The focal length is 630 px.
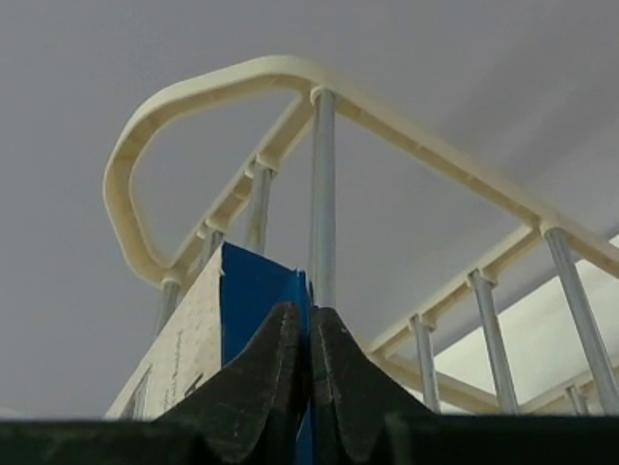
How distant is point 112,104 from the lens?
1.556 ft

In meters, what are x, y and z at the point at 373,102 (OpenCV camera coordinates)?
(0.031, -0.064, 0.308)

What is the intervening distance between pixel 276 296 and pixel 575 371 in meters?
0.435

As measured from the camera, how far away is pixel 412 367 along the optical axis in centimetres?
47.9

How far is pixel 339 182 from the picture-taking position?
1.743 ft

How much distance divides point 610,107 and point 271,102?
10.06 inches

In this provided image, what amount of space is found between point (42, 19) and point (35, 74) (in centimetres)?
4.6

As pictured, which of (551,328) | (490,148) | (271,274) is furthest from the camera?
(551,328)

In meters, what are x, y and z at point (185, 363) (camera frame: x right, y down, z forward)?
(-0.037, 0.039, 0.185)

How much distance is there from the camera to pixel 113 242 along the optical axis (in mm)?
587

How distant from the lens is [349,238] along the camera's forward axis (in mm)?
581

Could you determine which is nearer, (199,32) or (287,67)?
(287,67)

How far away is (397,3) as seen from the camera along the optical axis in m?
0.415

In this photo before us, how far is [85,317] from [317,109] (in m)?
0.476

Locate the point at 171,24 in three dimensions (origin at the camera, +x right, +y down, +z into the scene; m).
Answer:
(-0.095, -0.142, 0.427)

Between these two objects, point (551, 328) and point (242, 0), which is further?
point (551, 328)

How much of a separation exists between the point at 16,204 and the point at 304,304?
18.39 inches

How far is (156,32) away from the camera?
0.431m

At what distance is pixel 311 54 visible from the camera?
0.444 meters

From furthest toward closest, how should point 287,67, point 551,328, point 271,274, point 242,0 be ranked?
point 551,328 > point 242,0 > point 287,67 > point 271,274

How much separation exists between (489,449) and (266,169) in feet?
1.000

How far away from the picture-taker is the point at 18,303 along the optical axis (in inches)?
25.76

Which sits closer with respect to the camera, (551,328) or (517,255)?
(517,255)
